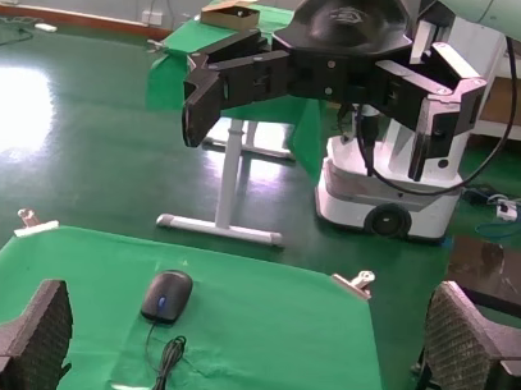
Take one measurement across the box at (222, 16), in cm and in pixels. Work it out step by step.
Actual size ≈ 22.7 cm
Edges: (200, 20), (258, 11)
Apparent size = sqrt((258 - 200)^2 + (20 - 11)^2) = 59 px
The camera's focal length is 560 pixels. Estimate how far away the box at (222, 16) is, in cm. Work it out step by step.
Distance from the camera = focal length * actual size / apparent size = 560 * 22.7 / 59 = 215.5 cm
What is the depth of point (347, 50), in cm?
29.7
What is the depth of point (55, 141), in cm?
279.2
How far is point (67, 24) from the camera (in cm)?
445.7
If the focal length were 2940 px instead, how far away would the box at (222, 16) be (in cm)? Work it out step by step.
Distance from the camera = focal length * actual size / apparent size = 2940 * 22.7 / 59 = 1131.2 cm
